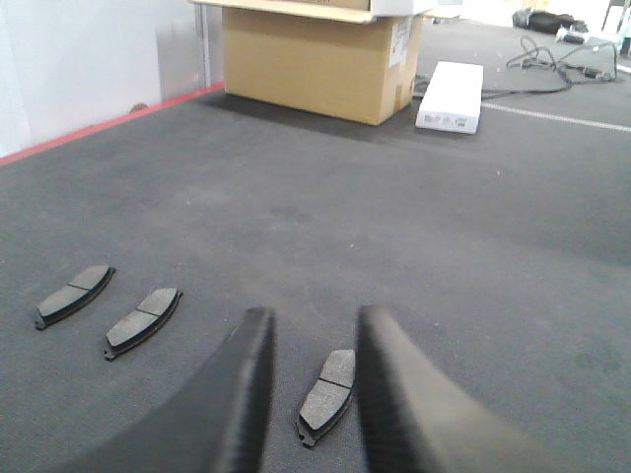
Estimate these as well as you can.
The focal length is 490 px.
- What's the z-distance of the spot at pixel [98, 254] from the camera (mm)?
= 648
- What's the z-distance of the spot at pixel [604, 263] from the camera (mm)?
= 685
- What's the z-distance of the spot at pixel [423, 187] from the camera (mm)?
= 878
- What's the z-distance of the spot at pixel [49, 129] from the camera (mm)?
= 1014
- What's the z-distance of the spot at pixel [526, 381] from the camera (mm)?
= 488
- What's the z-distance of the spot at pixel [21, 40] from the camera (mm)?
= 916
